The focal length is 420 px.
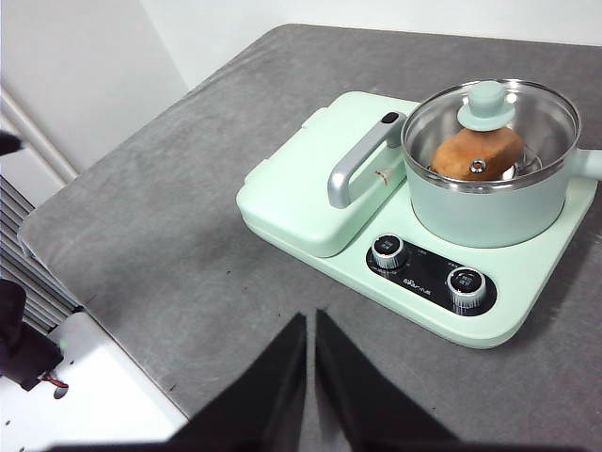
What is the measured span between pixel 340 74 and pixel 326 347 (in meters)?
0.805

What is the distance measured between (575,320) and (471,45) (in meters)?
0.551

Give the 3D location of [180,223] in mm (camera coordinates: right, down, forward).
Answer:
(-204, -2, 673)

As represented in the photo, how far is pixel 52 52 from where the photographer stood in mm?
1206

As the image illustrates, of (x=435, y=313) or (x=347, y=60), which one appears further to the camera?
(x=347, y=60)

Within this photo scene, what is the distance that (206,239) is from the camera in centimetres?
63.2

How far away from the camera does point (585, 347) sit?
390 millimetres

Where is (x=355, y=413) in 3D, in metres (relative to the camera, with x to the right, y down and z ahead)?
(0.008, 0.032, 0.073)

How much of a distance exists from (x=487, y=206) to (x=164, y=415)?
1.306ft

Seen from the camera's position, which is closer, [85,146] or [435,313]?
[435,313]

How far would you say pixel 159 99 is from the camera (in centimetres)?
150.2

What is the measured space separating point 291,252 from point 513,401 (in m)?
0.275

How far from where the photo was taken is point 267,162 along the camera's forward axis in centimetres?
57.4

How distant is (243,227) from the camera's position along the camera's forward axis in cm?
62.6

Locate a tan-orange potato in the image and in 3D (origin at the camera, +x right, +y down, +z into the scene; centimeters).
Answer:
(470,150), at (15.2, -7.0, 40.0)

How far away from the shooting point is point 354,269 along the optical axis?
0.453m

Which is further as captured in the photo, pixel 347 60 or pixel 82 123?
pixel 82 123

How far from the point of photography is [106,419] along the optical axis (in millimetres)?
482

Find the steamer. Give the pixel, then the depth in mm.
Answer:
(490, 213), 384 mm

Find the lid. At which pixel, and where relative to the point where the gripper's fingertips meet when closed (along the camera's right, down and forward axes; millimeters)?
[490,121], offset (163, -123, 260)
